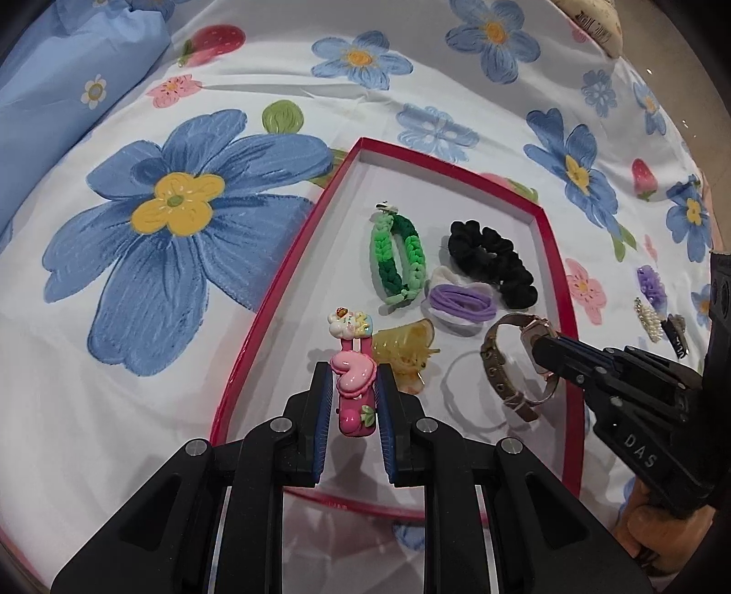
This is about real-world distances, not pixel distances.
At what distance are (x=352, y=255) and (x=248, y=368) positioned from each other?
0.108 meters

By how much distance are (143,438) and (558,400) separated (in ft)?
0.886

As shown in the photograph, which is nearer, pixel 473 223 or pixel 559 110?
pixel 473 223

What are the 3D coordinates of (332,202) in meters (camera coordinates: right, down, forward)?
(-0.016, -0.080, 0.220)

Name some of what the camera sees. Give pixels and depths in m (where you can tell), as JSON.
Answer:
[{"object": "purple clip", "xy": [651, 283]}, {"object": "red-rimmed white tray", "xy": [283, 270], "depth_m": 0.157}, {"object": "pearl clip", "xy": [649, 320]}, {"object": "green braided band", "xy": [398, 261]}, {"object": "black scrunchie", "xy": [494, 263], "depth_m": 0.200}, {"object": "pink hair clip", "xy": [353, 384], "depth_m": 0.111}]

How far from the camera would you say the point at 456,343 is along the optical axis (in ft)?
0.581

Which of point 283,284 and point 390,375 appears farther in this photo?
point 283,284

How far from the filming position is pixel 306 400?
0.290ft

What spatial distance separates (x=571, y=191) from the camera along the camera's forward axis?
0.329 metres

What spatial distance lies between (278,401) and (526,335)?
150 mm

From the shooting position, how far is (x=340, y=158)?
0.251 meters

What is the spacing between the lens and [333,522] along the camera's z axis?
0.363 feet

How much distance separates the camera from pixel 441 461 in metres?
0.061

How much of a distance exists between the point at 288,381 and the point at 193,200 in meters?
0.166

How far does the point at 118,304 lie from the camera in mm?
143

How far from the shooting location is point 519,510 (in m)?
0.040

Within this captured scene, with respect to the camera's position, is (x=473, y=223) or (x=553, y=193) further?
(x=553, y=193)

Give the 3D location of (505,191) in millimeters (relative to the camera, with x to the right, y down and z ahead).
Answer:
(163, -116, 252)
